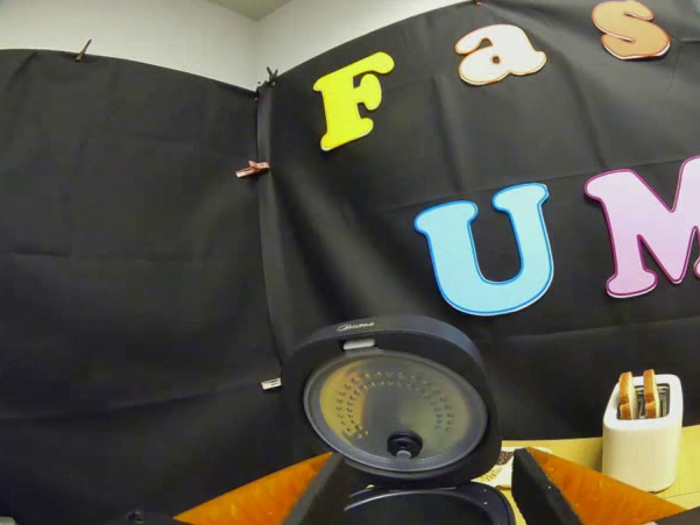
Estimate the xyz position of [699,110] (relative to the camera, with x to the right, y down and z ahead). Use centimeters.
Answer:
(74.3, -41.9, 48.3)

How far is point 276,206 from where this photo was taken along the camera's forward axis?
1169mm

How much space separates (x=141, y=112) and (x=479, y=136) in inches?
38.54

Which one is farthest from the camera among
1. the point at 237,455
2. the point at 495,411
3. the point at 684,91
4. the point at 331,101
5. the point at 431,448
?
the point at 331,101

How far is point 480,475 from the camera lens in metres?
0.355

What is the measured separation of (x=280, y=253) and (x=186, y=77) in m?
0.793

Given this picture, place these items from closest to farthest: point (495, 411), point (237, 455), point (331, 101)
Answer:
point (495, 411), point (237, 455), point (331, 101)

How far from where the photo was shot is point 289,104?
1195mm

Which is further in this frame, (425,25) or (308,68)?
(308,68)

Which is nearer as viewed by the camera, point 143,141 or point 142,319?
point 142,319

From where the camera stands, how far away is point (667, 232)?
0.567 meters

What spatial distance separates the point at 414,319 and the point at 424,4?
4.104 feet

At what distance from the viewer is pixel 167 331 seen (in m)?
0.851

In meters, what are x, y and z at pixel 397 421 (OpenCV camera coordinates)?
(0.049, 0.210, 0.394)

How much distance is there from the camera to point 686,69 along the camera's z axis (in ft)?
1.587

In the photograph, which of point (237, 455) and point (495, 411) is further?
point (237, 455)

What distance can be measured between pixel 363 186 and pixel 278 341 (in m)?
0.568

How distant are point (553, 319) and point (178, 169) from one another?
109.7 cm

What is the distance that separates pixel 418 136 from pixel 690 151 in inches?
26.98

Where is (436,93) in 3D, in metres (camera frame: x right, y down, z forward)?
(0.214, -0.531, 0.909)

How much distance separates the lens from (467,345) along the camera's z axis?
1.075 ft

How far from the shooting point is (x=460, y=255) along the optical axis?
854mm

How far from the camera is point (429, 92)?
3.027ft
